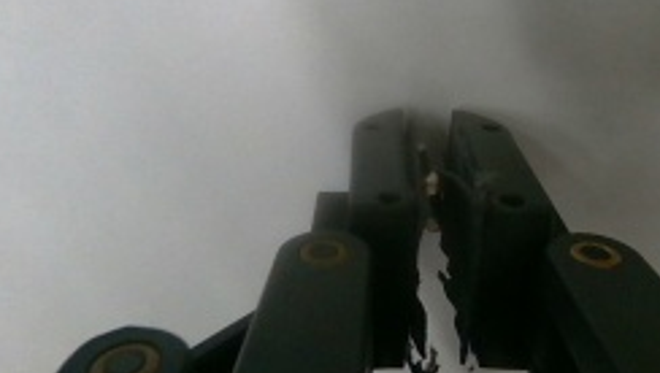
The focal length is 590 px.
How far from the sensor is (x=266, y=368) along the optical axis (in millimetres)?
55

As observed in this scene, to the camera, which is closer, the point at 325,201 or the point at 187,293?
the point at 325,201

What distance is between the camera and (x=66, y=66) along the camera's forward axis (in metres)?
0.109

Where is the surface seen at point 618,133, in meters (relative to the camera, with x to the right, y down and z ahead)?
(0.055, -0.010, 0.108)

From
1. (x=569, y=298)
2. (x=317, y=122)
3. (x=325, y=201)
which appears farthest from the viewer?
(x=317, y=122)

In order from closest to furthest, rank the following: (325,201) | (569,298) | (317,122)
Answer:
(569,298)
(325,201)
(317,122)

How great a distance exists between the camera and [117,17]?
10.5 centimetres

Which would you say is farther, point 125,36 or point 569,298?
point 125,36

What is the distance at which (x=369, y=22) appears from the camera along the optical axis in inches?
4.05

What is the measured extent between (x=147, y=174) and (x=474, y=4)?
6.9 centimetres

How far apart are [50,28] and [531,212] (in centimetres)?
8.9

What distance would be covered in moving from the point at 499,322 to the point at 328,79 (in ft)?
0.174

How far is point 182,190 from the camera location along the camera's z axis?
4.60 inches

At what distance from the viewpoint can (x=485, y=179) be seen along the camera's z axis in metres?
0.076

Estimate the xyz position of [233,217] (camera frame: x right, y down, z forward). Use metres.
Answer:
(-0.019, 0.006, 0.118)

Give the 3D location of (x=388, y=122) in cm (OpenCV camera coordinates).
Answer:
(1.1, -1.2, 10.5)

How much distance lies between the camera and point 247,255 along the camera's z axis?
12.1 centimetres

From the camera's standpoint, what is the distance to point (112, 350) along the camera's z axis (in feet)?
0.201

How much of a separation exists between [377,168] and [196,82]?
4.4 cm

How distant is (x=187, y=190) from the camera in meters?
0.117

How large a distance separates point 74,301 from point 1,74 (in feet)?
0.158
